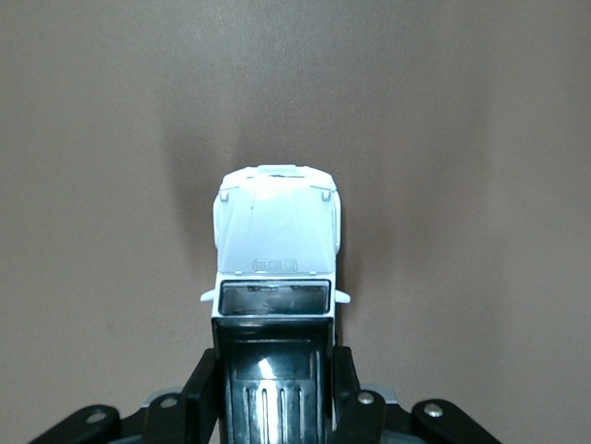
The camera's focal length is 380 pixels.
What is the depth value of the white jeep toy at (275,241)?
14.6 cm

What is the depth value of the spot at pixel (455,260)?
17.4 cm

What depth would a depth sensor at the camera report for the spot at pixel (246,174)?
15.1 cm

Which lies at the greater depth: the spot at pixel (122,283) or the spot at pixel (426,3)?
the spot at pixel (122,283)

